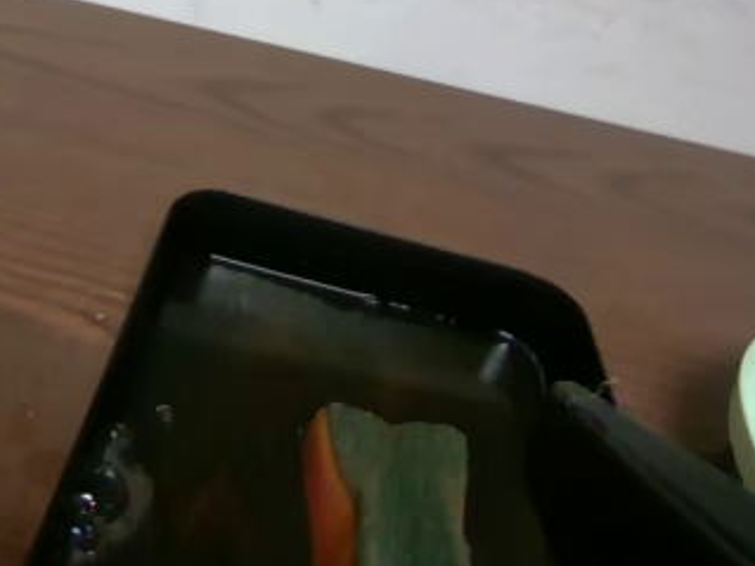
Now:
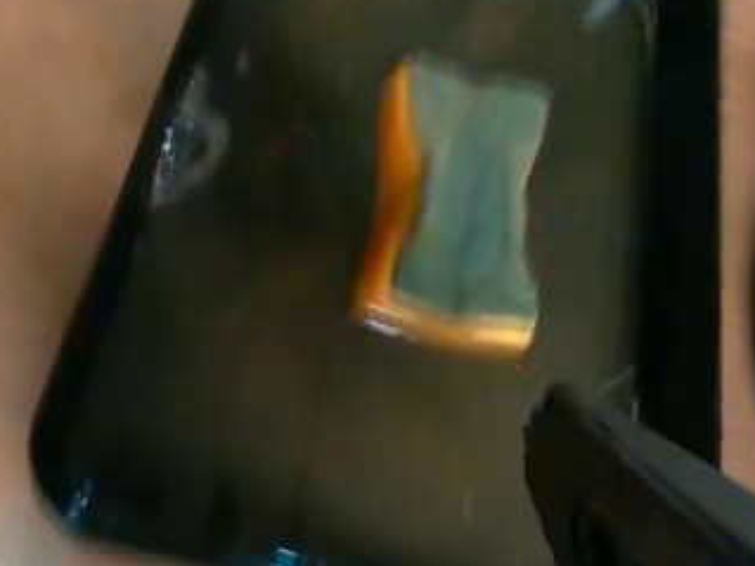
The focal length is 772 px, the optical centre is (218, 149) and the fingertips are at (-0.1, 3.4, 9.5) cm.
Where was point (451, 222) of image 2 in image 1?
[395, 560]
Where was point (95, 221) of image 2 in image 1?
out of view
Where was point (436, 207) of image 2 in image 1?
[376, 543]
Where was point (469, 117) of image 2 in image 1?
[393, 453]
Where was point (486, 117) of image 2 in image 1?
[409, 452]
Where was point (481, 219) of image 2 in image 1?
[424, 553]
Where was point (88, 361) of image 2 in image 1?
out of view
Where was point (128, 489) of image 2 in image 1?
out of view
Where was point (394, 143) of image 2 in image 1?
[322, 485]
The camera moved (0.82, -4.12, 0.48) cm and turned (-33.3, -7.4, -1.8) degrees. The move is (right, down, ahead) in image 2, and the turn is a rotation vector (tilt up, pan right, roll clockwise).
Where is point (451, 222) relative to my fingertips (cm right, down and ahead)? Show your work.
In image 1: (395, 560)
Lens distortion: small
Without the rotation = (395, 560) rotated by (33.3, 7.4, 1.8) degrees = (473, 89)
Shift in y = 89 - 222 = -133 px
Pixels from centre = 89 - 149 = -60 px
Depth = (focal length · move down - pixels from centre · move ahead) / shift = (772 · (-4.12) - (-60) · 0.48) / (-133) = (-3180.64 - (-28.8)) / (-133) = -3151.84 / (-133) = 23.7 cm
Right of the camera = (x - centre x) · depth / focal length = (451 - 218) · 23.7 / 772 = 7.2 cm
Down from the camera = (y - centre y) · depth / focal length = (222 - 149) · 23.7 / 772 = 2.2 cm
Offset = (right, down, depth) - fingertips = (7.2, 2.2, 23.7) - (-0.1, 3.4, 9.5) = (7.3, -1.2, 14.2) cm
Would closing now pinch that exact spot? no
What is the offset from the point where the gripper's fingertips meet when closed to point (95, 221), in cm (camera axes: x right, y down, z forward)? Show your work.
In image 1: out of view, so can't triangulate
Depth ≈ 25.9 cm
Right of the camera = (x - centre x) · depth / focal length = (95 - 218) · 25.9 / 772 = -4.1 cm
Down from the camera = (y - centre y) · depth / focal length = (221 - 149) · 25.9 / 772 = 2.4 cm
Offset = (right, down, depth) - fingertips = (-4.1, 2.4, 25.9) - (-0.1, 3.4, 9.5) = (-4.0, -1.0, 16.4) cm
Would closing now pinch that exact spot? no
